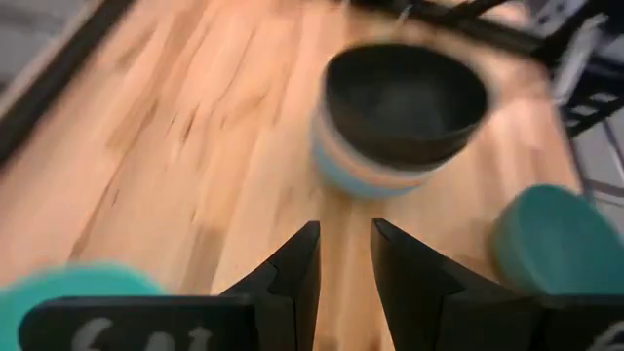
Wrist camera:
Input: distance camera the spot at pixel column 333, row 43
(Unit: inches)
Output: 20.4 inches
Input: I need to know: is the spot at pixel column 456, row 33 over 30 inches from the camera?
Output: no
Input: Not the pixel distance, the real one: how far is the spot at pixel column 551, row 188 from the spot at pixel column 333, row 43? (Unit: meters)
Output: 0.373 meters
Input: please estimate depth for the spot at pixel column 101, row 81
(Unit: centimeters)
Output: 38.2 centimeters
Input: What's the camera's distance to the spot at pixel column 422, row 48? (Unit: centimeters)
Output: 31.3 centimeters
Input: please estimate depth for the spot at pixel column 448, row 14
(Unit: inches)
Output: 23.2 inches
